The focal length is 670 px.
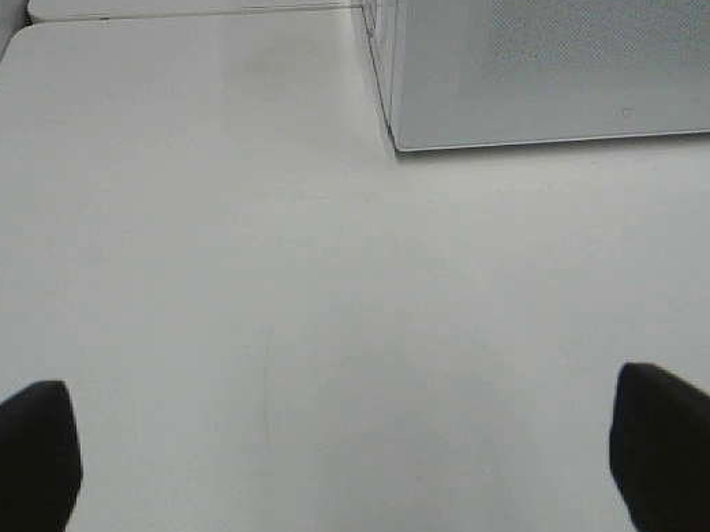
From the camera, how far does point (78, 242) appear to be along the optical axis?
1.582ft

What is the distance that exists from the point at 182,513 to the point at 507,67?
357 mm

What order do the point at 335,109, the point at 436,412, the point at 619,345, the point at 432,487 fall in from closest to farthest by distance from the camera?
the point at 432,487
the point at 436,412
the point at 619,345
the point at 335,109

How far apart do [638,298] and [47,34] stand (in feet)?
1.940

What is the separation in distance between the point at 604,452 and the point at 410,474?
108 mm

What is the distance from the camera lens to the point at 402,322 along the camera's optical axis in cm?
43.9

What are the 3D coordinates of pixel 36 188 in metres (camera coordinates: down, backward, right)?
(-0.060, -0.518, -0.247)

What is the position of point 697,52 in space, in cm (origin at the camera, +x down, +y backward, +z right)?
(-15.3, -48.7, 24.4)

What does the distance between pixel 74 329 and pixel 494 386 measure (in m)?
0.266

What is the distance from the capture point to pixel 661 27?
46.9cm

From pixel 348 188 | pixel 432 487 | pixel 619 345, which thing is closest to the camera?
pixel 432 487

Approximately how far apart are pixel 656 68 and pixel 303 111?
0.279 m

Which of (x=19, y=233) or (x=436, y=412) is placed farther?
(x=19, y=233)

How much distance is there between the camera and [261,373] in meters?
0.413

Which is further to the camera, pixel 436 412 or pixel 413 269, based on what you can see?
pixel 413 269

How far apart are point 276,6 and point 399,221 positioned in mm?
333

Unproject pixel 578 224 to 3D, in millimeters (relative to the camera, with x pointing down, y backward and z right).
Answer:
(-31, -497, 163)

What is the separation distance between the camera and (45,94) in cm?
59.7

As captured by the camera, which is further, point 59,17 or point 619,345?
point 59,17

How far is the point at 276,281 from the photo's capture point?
460 millimetres

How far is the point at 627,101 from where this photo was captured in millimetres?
516

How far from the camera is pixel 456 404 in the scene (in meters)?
0.401

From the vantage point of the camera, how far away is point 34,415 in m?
0.106
